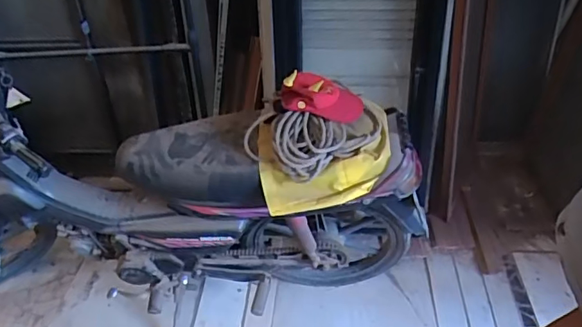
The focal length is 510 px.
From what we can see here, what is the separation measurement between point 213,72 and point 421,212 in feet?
3.471

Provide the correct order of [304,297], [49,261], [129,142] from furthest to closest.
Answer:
[49,261] > [304,297] > [129,142]

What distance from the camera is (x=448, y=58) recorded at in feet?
6.054

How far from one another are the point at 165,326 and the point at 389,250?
2.666 ft

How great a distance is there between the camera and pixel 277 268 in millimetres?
1616

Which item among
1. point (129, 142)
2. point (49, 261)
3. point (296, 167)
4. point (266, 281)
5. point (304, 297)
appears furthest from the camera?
point (49, 261)

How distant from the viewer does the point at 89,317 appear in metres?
1.808

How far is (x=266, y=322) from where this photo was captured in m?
1.746

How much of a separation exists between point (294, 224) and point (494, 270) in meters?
0.894

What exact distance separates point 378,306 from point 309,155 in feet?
2.640

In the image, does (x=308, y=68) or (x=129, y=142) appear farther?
(x=308, y=68)

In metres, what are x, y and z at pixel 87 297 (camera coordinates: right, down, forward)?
(-0.761, 0.500, 1.893)

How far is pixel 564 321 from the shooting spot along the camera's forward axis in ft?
1.387

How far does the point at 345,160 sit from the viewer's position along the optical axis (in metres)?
1.232

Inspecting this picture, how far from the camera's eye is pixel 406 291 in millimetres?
1799

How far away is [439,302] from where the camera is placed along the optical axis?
1.778 metres

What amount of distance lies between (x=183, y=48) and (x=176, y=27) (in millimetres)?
359

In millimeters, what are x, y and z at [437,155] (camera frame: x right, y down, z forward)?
(556, -29, 1931)

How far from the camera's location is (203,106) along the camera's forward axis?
2149mm

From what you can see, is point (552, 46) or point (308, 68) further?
point (552, 46)

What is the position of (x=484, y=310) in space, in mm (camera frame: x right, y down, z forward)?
(671, 510, 1759)

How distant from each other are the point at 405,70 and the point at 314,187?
887 millimetres

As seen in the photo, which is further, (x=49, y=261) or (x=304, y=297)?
(x=49, y=261)
